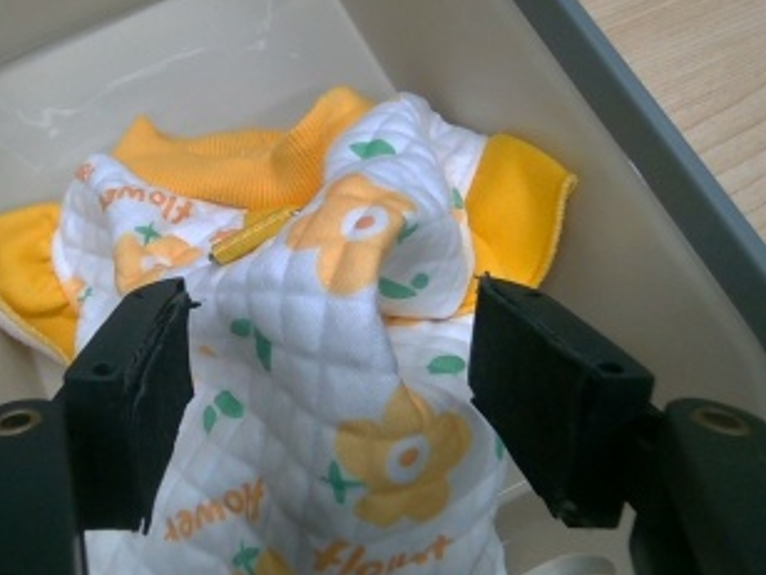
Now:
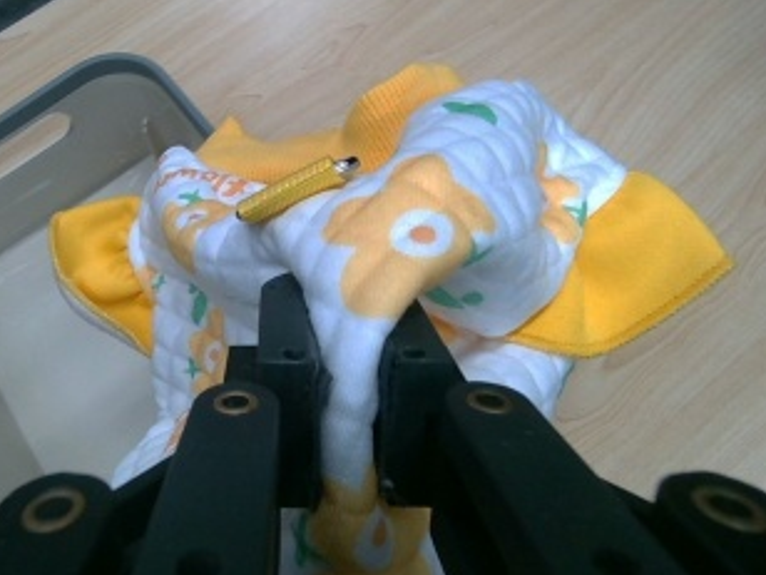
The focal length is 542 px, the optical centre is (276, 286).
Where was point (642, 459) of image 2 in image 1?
out of view
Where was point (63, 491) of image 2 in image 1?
on the gripper
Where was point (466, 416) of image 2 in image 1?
on the gripper
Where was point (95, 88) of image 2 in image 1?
out of view
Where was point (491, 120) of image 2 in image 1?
moved
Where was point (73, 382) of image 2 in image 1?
hidden
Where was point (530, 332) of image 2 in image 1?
moved
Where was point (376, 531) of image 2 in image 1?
moved
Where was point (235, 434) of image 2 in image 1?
on the gripper
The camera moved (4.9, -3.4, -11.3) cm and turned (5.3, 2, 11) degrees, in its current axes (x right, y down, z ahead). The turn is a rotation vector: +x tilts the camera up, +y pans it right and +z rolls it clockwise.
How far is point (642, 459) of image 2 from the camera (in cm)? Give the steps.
Same point in image 1: out of view, so can't triangulate
Depth by eye ~ 28.8 cm
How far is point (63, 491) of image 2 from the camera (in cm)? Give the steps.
Same point in image 1: it moves with the camera, so can't triangulate
Depth by eye ~ 6.0 cm
